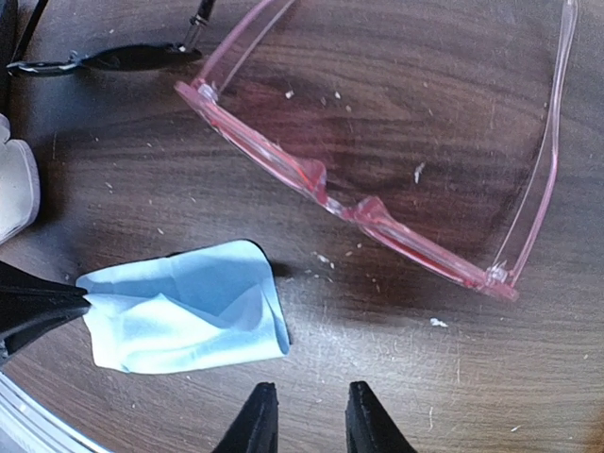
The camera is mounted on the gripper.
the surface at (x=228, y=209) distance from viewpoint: 146 mm.
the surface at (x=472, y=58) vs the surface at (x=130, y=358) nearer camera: The surface at (x=472, y=58).
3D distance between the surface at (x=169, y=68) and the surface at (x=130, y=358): 159 mm.
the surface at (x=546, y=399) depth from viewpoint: 127 mm.
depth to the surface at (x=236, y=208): 146 mm.
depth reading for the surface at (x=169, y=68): 144 mm.
